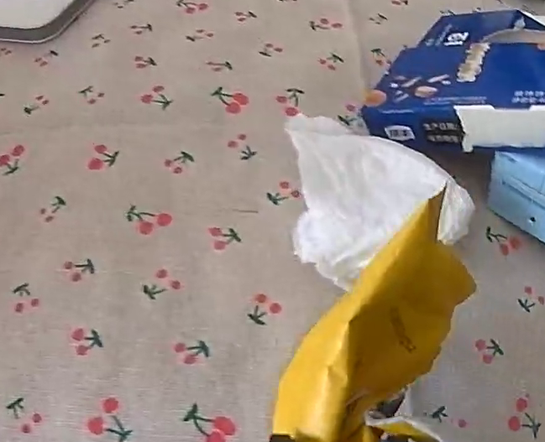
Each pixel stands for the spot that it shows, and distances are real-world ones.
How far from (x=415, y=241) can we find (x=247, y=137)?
12.6cm

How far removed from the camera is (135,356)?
173 millimetres

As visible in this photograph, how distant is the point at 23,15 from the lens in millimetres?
257

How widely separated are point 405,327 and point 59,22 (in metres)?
0.25

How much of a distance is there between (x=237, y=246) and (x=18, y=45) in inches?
7.32

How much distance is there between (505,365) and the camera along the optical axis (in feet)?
0.59

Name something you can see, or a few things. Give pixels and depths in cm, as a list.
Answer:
- torn blue box (478, 89): 19.7 cm
- cherry-print tablecloth (65, 266): 18.9 cm
- crumpled yellow snack wrapper (394, 332): 11.8 cm
- crumpled white tissue (368, 199): 18.5 cm

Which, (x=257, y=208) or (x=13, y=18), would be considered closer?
(x=257, y=208)

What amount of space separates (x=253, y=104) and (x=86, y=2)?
0.14 meters

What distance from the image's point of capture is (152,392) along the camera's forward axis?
0.17m

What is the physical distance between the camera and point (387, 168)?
193 mm

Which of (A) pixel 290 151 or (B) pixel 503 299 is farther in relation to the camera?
(A) pixel 290 151

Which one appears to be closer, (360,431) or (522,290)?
(360,431)

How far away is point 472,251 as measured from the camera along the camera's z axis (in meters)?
0.21

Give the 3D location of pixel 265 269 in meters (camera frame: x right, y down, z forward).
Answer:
(-0.003, 0.018, 0.195)

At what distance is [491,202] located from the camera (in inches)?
8.63

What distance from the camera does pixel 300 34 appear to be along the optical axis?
10.87 inches

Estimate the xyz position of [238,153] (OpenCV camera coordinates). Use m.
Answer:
(-0.015, -0.030, 0.225)
